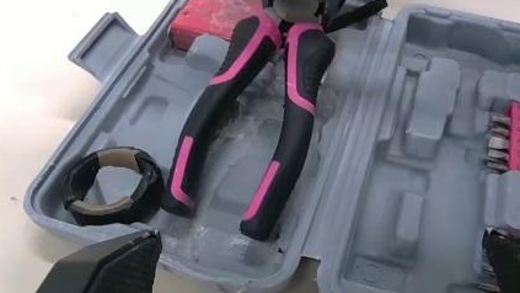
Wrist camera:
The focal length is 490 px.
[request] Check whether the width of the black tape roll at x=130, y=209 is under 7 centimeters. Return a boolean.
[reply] True
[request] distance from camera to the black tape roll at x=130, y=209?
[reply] 19.8 centimeters
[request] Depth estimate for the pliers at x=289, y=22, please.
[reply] 22.9 centimeters
